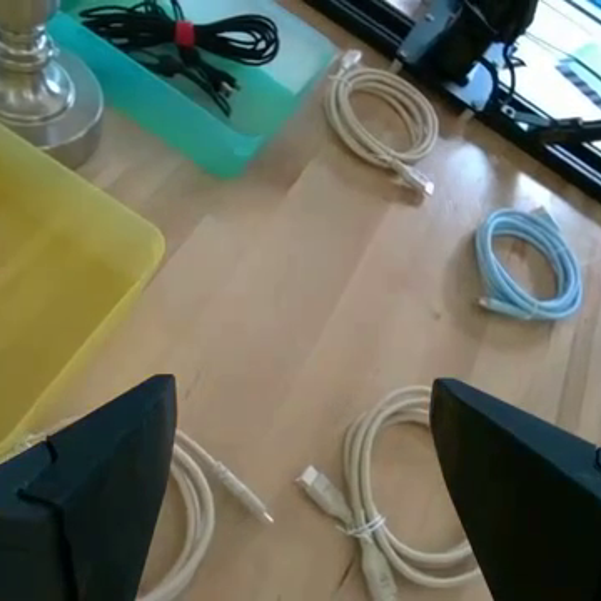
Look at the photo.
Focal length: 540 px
the teal bin near column 167, row 106 lateral offset from jaws	left by 8.5 centimetres
the teal bin near column 167, row 106 vertical offset from gripper line, tool frame	up by 5.9 centimetres
remaining stroke from the fingertips to the teal bin near column 167, row 106	40.3 centimetres
